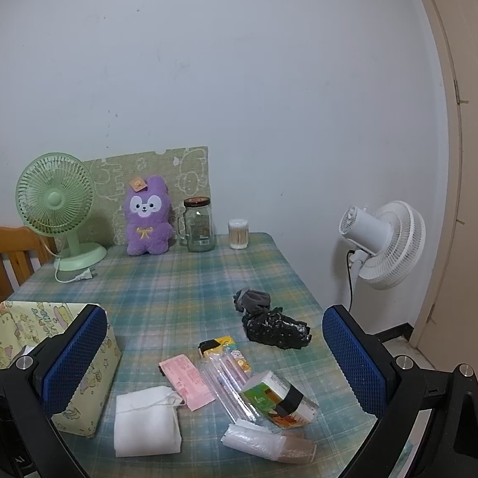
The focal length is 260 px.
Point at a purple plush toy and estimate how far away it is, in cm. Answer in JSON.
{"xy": [149, 217], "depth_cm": 68.7}
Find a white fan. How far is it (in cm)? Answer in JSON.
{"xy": [385, 244], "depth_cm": 64.7}
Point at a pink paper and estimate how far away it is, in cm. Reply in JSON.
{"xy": [190, 381], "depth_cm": 28.8}
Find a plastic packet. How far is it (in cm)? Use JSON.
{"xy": [268, 443], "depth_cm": 18.8}
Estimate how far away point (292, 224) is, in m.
0.83
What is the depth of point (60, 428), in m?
0.19
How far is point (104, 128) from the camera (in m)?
0.69
